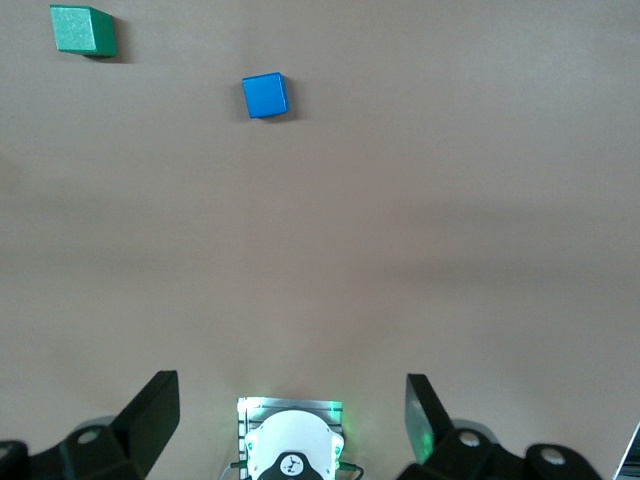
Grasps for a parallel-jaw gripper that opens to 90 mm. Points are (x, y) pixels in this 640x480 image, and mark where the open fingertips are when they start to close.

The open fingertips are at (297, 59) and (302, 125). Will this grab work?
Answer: No

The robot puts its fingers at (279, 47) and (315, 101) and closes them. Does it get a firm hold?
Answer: No

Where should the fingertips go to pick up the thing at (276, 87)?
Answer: [[242, 100], [295, 91]]

